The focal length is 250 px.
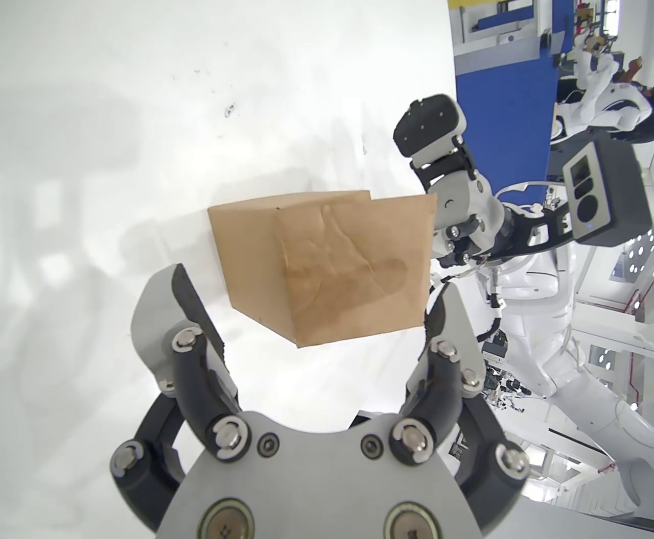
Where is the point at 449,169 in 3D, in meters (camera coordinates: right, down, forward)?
(0.120, -0.098, 0.219)

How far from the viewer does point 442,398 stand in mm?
70

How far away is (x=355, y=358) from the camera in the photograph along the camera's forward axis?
36.4 centimetres

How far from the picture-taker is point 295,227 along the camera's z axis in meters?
0.117

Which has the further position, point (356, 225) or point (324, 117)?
point (324, 117)

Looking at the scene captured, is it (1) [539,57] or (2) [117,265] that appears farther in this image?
(1) [539,57]

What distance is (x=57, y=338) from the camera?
4.81 inches

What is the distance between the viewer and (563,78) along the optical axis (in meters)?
1.531

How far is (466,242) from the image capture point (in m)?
0.206

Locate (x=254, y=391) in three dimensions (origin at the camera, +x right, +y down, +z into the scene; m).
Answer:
(-0.062, 0.111, 0.233)

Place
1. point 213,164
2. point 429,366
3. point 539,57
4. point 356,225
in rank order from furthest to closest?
point 539,57 > point 213,164 > point 356,225 > point 429,366

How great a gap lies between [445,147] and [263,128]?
15.4cm

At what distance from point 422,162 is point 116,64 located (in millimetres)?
232

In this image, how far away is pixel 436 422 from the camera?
64mm

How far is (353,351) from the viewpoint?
0.355 metres

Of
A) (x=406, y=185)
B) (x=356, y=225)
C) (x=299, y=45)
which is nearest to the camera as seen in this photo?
(x=356, y=225)

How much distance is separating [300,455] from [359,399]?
39.4cm

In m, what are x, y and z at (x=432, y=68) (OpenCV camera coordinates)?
(0.167, -0.304, 0.338)

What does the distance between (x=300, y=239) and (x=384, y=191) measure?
0.243m

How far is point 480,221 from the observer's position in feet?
0.691

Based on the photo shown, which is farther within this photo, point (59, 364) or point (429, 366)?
point (59, 364)

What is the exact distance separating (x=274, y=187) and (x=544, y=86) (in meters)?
0.973
